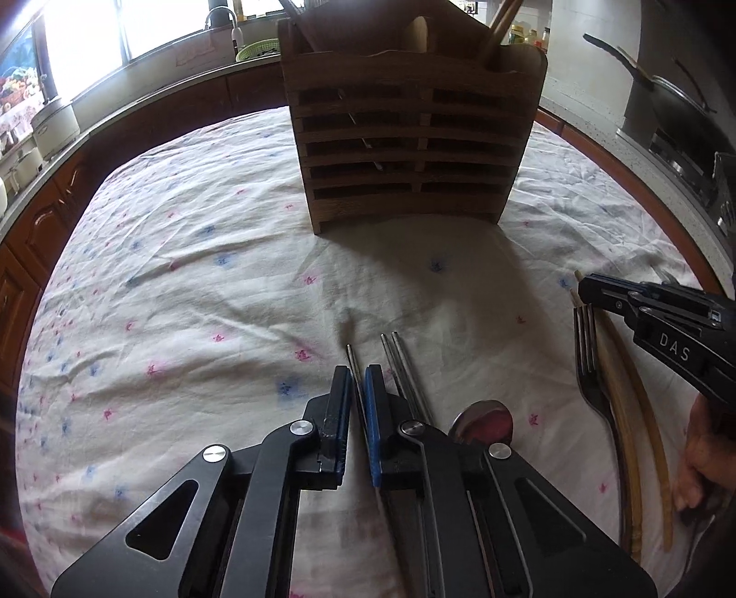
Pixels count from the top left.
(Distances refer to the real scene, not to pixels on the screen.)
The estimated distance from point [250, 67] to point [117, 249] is 109.6 cm.
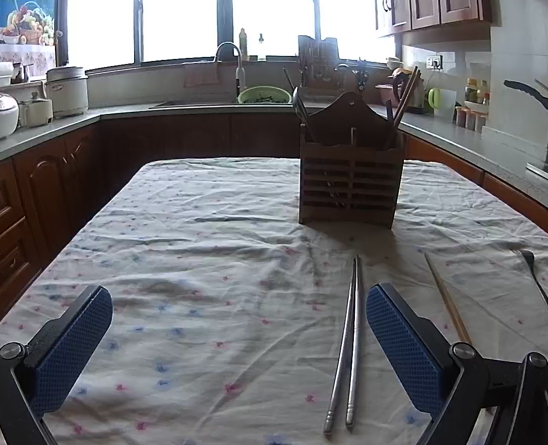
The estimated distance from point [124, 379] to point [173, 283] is 12.6 cm.
